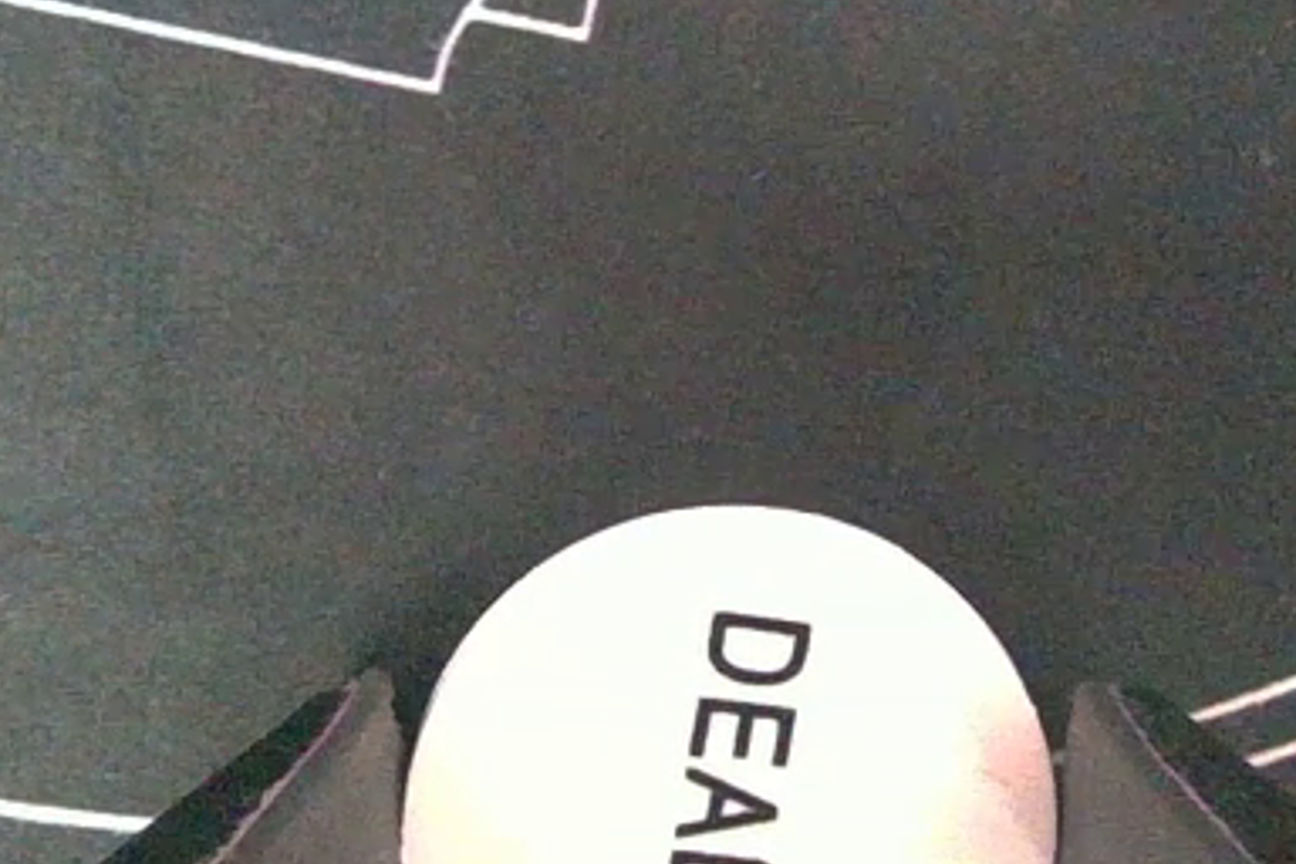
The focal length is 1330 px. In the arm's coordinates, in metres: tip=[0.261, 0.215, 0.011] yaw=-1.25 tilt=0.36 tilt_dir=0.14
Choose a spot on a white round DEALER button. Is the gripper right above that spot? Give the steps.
White round DEALER button: pixel (723, 838)
Spot straight below the gripper: (740, 761)
Gap right in the image ≈ -0.001 m
Gap up in the image ≈ -0.006 m
Image right, in the arm's axes = (cos(yaw), sin(yaw)) = (cos(-1.25), sin(-1.25)) = (0.315, -0.949)
Image up, in the arm's axes = (-sin(yaw), cos(yaw)) = (0.949, 0.315)
Move = gap right · image right + gap up · image up = -0.001 · (0.315, -0.949) + (-0.006) · (0.949, 0.315) = (-0.006, -0.001) m
Goal = tip + move = (0.261, 0.215) + (-0.006, -0.001) = (0.255, 0.214) m
Distance to move = √((-0.006)² + (-0.001)²) = 0.006 m
Lined up (within 0.02 m)? 0.006 < 0.02, so yes
